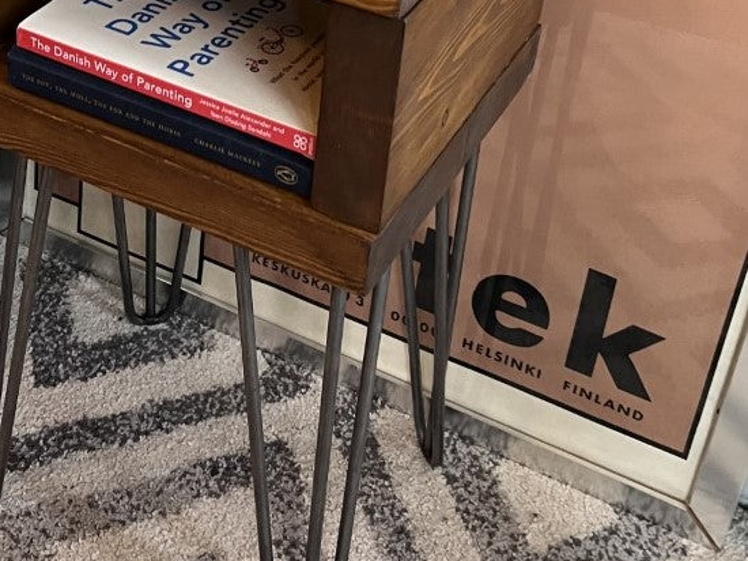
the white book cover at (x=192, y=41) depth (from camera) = 53.7 inches.
